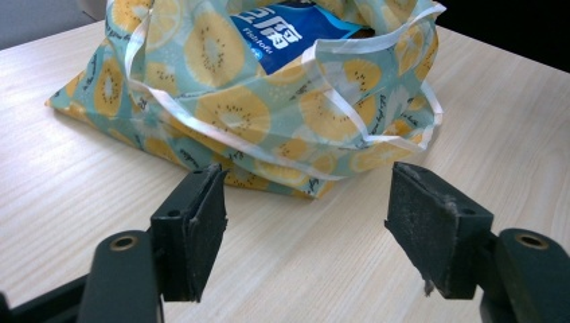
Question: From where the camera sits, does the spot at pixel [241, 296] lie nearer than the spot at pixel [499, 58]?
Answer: yep

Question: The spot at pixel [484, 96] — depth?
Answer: around 347 mm

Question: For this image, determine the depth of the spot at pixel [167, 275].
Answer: around 71 mm

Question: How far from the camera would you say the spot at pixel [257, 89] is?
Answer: around 154 mm

